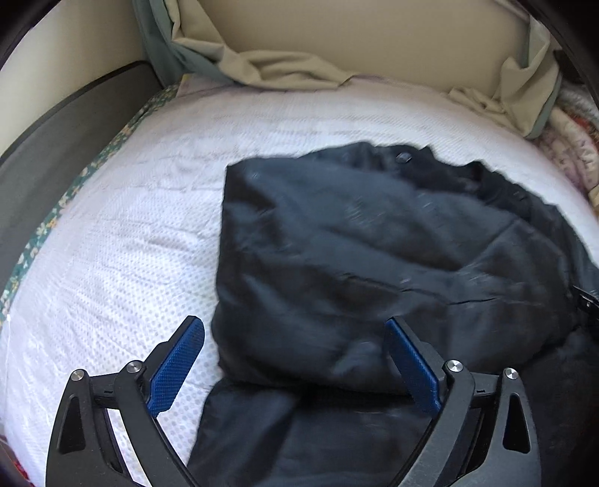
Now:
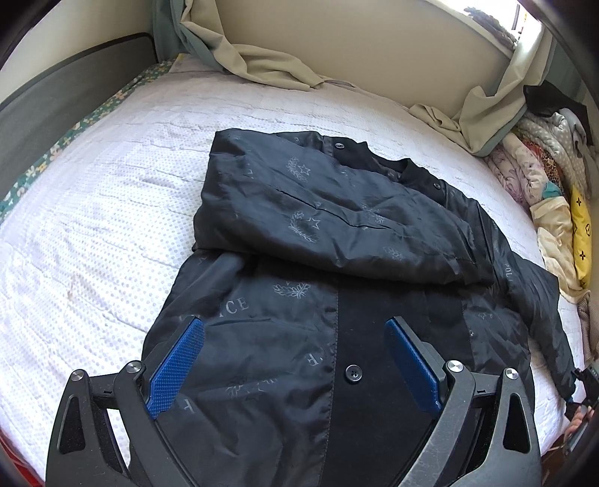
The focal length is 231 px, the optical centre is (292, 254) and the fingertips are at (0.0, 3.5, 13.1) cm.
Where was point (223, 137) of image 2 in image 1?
[238, 175]
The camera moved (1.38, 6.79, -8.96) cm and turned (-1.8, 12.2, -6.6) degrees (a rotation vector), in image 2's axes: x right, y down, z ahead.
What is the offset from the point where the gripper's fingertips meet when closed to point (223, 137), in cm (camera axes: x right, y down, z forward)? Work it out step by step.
Same point in image 1: (238, 175)
Lens distortion: too large to triangulate
Estimated depth ~ 24.4 cm
Right of the camera ~ -8.3 cm
Down from the camera ~ -14.0 cm
Offset = (right, down, depth) - fingertips = (-8.3, -14.0, 24.4) - (0.0, 3.5, 13.1) = (-8.3, -17.5, 11.3) cm
If I closed now, would that point be between the fingertips? no
